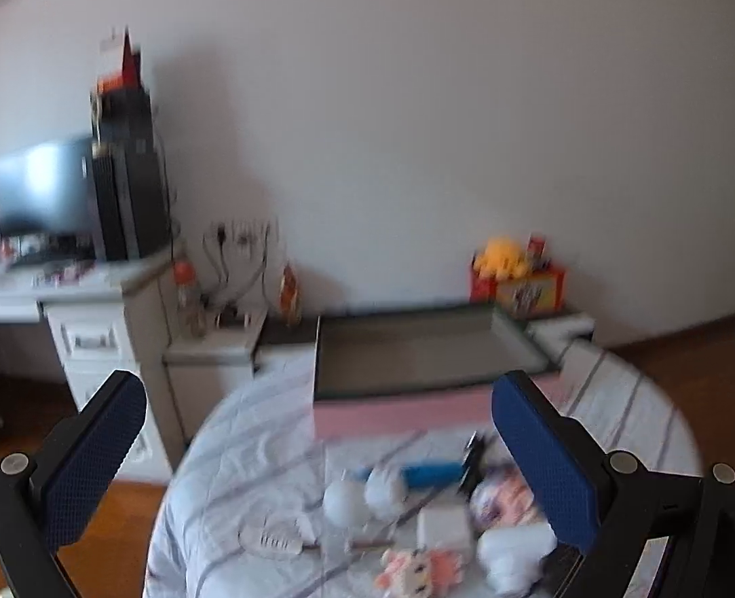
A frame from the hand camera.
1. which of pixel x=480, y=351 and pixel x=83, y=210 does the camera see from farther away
My answer is pixel x=83, y=210.
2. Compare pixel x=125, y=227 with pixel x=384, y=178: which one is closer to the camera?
Pixel x=125, y=227 is nearer the lens.
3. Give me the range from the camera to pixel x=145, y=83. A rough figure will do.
The camera is 127 cm from pixel x=145, y=83.
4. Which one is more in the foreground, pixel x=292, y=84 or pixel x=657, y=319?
Pixel x=292, y=84, it seems.
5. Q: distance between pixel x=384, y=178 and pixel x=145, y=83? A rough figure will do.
100 cm
